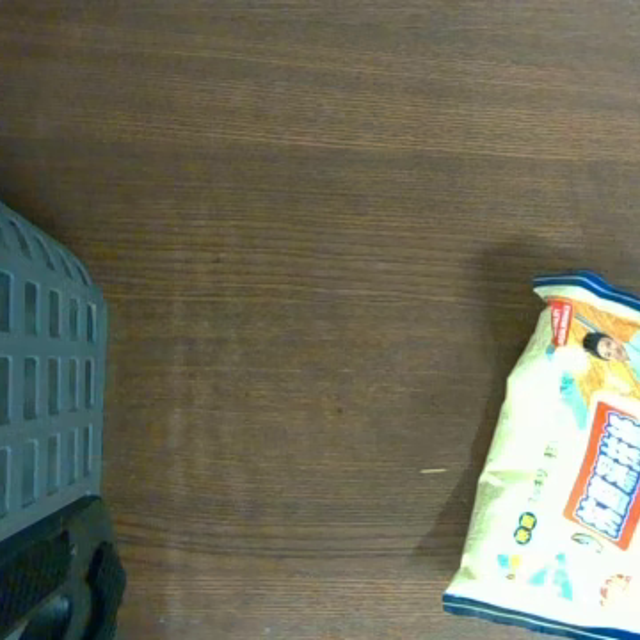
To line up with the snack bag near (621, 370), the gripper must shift right.
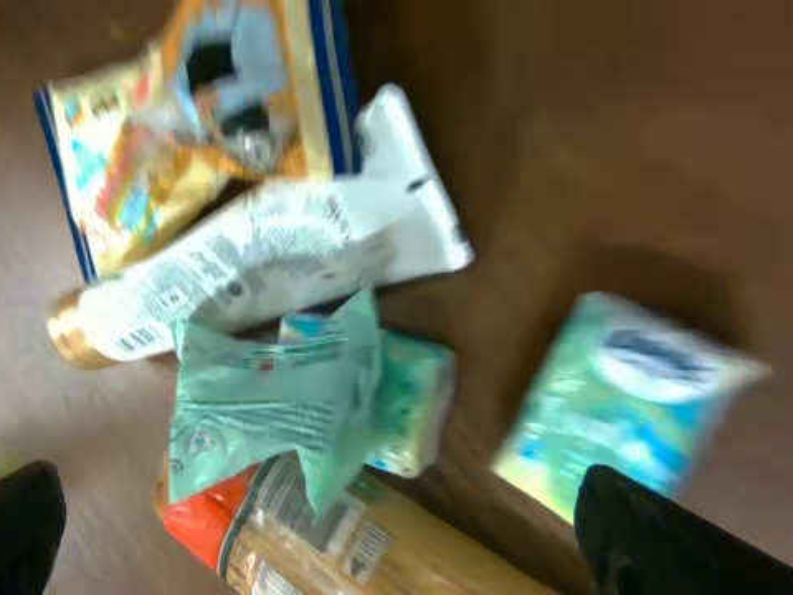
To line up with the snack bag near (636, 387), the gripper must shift right.
